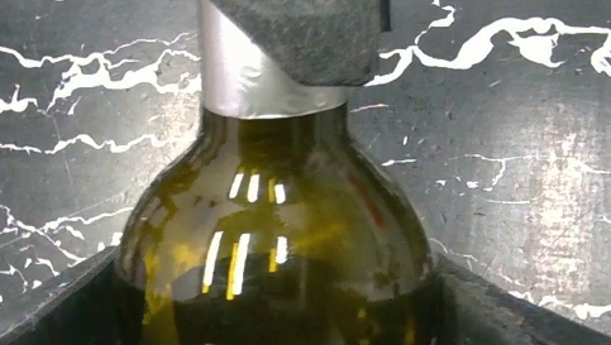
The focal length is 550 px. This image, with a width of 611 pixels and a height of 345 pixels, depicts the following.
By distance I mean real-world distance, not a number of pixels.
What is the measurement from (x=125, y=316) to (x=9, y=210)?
22.8cm

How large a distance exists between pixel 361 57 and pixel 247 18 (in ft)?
0.06

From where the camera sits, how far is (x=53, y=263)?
0.28m

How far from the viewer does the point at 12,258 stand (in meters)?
0.29

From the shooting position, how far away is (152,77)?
293 millimetres

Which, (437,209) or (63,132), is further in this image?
(63,132)

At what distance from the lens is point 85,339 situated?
113 millimetres

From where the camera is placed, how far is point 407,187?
0.26 metres

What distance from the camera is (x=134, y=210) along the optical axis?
0.12 metres

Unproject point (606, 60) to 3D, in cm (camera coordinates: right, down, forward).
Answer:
(13.3, -5.0, 24.9)

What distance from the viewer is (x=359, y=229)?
101mm

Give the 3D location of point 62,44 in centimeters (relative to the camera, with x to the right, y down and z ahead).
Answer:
(-13.9, -7.3, 30.8)

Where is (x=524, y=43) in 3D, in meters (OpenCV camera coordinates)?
(0.100, -0.059, 0.257)

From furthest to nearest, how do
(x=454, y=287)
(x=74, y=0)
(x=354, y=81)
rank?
(x=74, y=0), (x=454, y=287), (x=354, y=81)

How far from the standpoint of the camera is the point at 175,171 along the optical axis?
0.359 feet

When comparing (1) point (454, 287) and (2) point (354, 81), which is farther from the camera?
(1) point (454, 287)

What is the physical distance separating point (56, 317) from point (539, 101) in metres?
0.22

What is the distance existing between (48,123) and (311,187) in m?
0.25

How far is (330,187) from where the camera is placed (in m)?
0.10

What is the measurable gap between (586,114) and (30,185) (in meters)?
0.28

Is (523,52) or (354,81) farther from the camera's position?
(523,52)

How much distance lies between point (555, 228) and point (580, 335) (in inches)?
6.48

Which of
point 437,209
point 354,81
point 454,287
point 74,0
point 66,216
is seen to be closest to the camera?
point 354,81
